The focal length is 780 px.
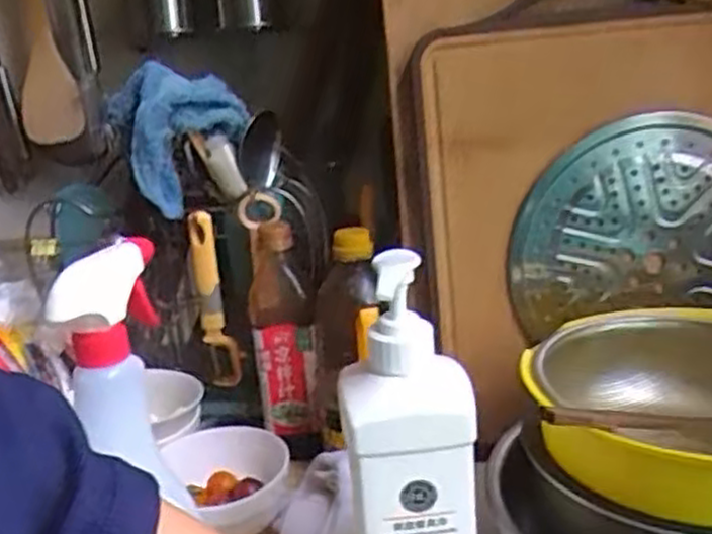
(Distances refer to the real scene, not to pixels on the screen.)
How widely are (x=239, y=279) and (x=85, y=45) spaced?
0.34 metres

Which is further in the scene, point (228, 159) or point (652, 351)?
point (228, 159)

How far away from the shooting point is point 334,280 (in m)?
0.73

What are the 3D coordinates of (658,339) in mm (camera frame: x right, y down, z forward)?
(244, 58, 625)

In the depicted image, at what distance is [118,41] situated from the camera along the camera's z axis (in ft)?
2.88

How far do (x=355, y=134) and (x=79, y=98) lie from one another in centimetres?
32.6

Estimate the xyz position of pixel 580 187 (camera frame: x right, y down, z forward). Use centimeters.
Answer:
(19.4, -6.9, 67.4)

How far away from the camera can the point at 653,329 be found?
630 mm

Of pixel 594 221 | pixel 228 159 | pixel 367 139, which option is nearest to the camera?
pixel 594 221

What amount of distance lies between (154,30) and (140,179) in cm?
22.4

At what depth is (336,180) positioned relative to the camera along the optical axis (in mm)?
995

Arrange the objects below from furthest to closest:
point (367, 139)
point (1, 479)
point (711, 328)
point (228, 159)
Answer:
point (367, 139) → point (228, 159) → point (711, 328) → point (1, 479)

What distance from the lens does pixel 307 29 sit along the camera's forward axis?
912 mm

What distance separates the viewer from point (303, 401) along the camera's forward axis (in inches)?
30.37

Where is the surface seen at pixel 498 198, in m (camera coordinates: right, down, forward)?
(0.123, -0.059, 0.672)

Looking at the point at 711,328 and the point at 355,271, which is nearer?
the point at 711,328

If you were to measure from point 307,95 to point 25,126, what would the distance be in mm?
339

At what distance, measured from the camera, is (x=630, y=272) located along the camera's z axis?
70.3cm

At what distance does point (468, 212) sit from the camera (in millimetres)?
681

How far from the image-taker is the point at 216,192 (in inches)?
30.54

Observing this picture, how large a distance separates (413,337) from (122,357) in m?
0.18

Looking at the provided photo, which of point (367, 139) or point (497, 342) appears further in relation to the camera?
point (367, 139)

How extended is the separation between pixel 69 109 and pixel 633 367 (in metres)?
0.68
